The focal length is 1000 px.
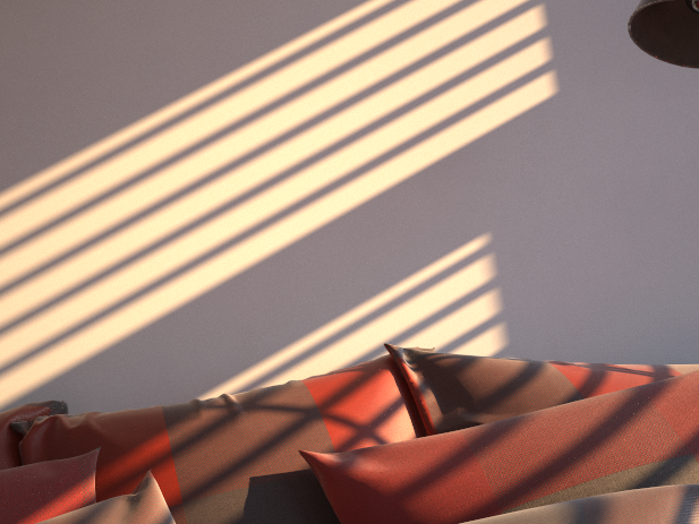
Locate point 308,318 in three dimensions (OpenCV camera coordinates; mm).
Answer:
(-81, 112, 1975)

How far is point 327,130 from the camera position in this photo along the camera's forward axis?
2017 millimetres

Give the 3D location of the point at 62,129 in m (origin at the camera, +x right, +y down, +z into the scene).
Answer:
(-0.56, -0.26, 1.91)

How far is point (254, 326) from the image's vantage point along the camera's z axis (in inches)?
76.9

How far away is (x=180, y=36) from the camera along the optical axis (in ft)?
6.48

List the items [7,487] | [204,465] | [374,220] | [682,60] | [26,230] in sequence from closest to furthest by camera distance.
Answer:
[7,487] → [204,465] → [682,60] → [26,230] → [374,220]

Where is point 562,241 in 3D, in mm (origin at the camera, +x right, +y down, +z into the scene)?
(435, -41, 2096)

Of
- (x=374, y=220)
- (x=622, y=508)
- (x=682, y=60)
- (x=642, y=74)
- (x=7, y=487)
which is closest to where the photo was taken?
(x=622, y=508)

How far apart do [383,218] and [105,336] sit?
0.60m

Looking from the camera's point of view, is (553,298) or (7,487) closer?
(7,487)

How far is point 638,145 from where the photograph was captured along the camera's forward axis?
7.05ft

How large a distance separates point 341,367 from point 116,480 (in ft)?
1.87

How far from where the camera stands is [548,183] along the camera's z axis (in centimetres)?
210

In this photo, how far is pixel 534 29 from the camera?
213 centimetres

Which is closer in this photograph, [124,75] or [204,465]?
[204,465]

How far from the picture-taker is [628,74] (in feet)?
7.08

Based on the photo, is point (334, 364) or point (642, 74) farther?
point (642, 74)

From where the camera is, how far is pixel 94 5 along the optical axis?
1.95m

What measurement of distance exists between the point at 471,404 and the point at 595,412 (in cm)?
26

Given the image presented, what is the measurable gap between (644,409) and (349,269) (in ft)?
2.26

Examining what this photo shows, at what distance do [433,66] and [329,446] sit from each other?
86 cm

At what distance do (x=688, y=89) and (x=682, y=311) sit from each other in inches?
18.5

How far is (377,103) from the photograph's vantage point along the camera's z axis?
2.04 metres
